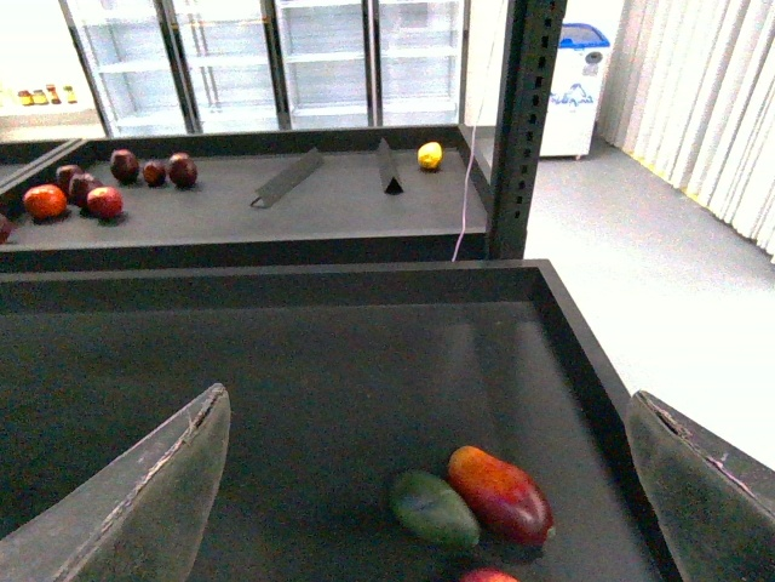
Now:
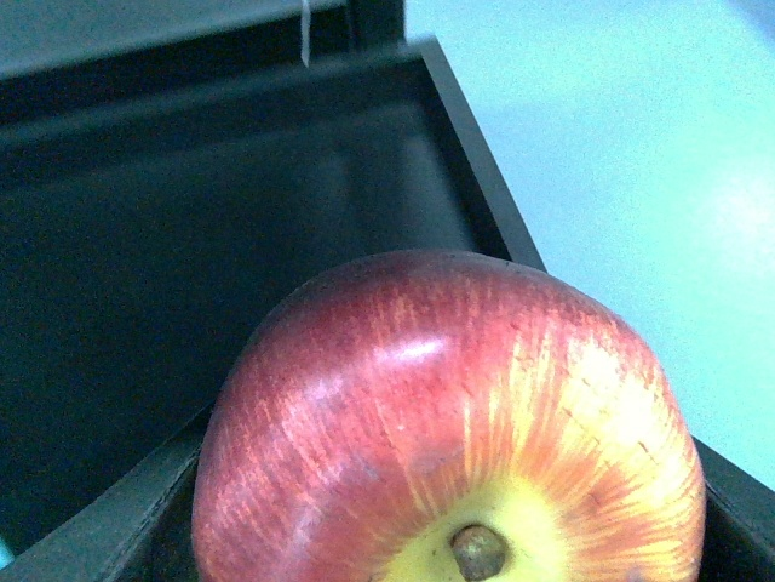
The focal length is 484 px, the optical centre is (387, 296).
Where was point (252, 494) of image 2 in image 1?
moved
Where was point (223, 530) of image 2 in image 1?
moved
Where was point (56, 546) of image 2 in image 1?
on the gripper
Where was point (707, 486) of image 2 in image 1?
on the gripper
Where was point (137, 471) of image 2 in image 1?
on the gripper
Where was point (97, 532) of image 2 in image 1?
on the gripper
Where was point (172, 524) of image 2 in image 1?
on the gripper
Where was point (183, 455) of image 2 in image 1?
on the gripper
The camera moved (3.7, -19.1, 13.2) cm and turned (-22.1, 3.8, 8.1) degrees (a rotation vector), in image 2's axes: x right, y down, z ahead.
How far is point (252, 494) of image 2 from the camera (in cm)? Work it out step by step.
Same point in image 1: it moved, so can't triangulate
Estimated depth ≈ 5.8 cm
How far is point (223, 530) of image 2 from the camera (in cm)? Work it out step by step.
Same point in image 1: it moved, so can't triangulate
Estimated depth ≈ 6.0 cm
